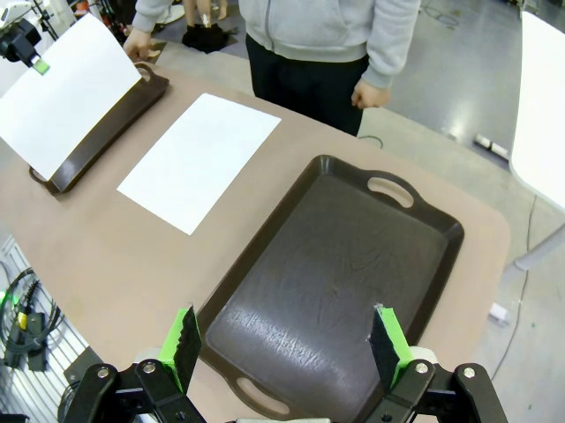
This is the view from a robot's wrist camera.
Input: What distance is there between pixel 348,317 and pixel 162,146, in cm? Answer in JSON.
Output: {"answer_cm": 49.3}
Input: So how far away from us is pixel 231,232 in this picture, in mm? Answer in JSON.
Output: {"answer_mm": 528}
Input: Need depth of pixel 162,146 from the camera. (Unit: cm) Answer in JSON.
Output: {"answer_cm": 63.0}
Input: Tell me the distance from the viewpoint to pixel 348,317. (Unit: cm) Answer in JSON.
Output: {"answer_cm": 44.5}
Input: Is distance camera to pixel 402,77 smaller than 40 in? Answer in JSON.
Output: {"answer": false}
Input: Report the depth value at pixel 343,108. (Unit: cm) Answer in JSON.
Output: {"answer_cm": 83.2}
